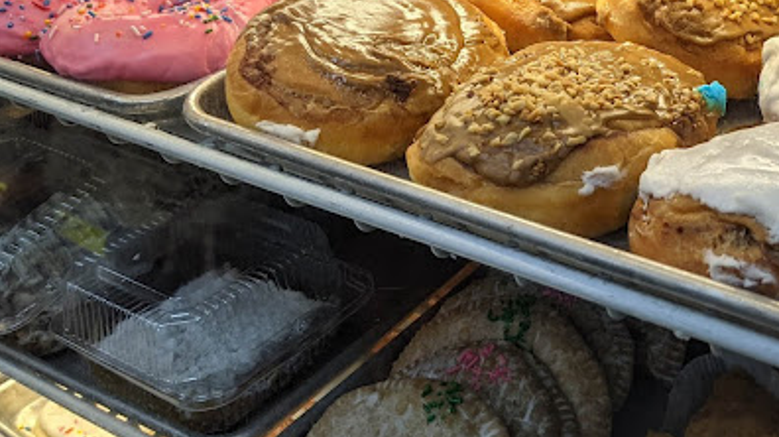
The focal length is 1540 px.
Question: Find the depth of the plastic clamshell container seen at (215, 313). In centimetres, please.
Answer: Approximately 68.4cm.

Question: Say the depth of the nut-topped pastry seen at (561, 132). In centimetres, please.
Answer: Approximately 53.2cm.

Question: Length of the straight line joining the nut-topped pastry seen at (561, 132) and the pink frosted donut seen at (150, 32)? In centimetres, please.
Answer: Approximately 20.6cm.

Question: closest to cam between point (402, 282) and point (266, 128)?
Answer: Point (266, 128).

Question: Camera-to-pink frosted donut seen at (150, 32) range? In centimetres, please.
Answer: Approximately 63.7cm.

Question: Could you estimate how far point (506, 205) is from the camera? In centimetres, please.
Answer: Approximately 52.4cm.

